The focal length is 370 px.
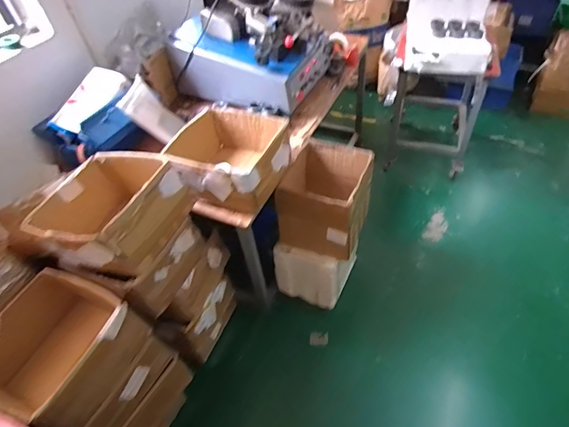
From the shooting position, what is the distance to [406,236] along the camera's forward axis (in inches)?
77.11

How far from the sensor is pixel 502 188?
2133 mm

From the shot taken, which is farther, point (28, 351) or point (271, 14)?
point (271, 14)

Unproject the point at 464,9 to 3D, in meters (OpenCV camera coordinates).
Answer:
(0.899, -1.006, 1.821)

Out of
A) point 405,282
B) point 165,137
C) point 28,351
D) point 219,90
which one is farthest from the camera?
point 405,282

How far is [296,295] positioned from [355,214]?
1.804 ft

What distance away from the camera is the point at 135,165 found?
1.244 m

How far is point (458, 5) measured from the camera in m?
1.816

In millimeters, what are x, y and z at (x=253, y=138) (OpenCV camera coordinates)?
(-108, -281, 1467)

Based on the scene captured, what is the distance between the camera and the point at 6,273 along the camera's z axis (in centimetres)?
112.2

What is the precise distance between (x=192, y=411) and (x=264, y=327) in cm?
44.4

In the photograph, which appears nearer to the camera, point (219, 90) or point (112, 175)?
point (112, 175)

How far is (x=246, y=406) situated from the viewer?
1629 mm

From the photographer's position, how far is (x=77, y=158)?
1.377 metres

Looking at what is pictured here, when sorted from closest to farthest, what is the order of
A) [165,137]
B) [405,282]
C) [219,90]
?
[165,137], [219,90], [405,282]

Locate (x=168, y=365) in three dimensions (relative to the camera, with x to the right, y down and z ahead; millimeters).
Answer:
(-368, 499, 1243)

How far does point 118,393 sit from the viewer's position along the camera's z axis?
1074 millimetres

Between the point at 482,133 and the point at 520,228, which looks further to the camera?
the point at 482,133

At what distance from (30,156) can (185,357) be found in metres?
0.882

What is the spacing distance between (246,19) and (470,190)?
1.536m

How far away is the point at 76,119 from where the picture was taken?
4.771ft

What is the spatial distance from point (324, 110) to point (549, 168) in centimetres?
166.8

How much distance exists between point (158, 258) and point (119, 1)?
3.641 ft
